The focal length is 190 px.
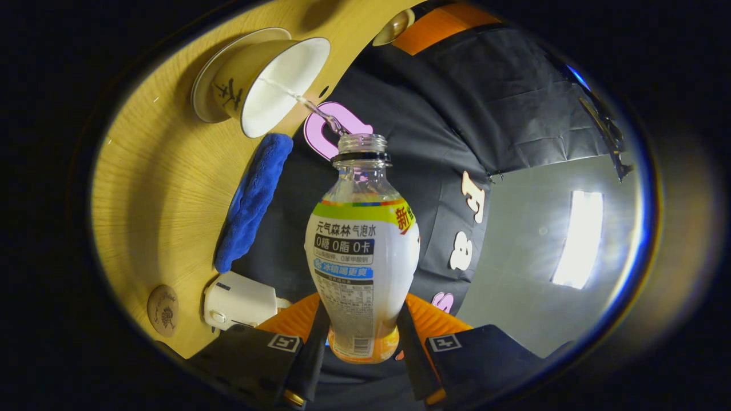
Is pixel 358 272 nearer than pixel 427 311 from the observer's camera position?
Yes

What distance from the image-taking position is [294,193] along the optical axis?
703 mm

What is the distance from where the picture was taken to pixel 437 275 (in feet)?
3.167

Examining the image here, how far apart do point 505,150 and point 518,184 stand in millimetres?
694

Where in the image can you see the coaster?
[162, 311]

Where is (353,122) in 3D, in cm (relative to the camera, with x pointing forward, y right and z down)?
(78.5, -5.7, -44.6)

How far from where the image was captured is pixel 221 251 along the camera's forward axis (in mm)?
356

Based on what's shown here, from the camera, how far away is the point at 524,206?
1.267 metres

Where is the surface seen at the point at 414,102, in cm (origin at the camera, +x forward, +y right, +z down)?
(84.0, 27.0, -64.2)

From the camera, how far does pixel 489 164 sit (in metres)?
1.155

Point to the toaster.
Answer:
[239, 300]

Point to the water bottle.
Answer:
(362,257)

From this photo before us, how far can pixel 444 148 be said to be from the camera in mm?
1021

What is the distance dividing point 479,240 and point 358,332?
1451 mm

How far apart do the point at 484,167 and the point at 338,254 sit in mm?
1519

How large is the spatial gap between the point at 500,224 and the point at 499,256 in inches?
13.25

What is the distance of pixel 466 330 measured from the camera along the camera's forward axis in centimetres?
6.4

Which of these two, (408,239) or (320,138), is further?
(320,138)

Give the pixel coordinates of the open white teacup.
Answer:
[274, 79]

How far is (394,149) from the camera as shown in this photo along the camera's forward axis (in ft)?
3.029

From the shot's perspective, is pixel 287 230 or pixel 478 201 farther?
pixel 478 201
